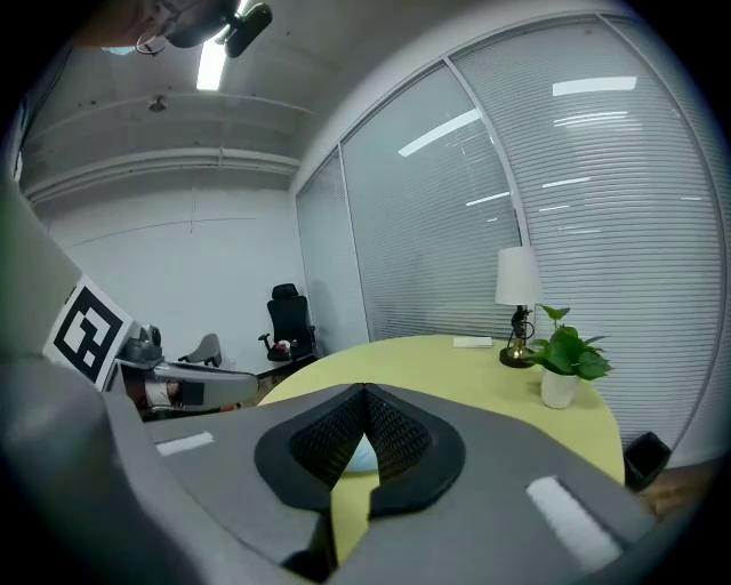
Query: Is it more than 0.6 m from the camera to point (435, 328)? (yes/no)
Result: Yes.
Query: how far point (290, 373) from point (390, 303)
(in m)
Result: Approx. 1.7 m.
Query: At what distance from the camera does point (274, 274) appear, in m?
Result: Approx. 2.1 m.
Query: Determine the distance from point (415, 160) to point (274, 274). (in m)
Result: Approx. 2.0 m.
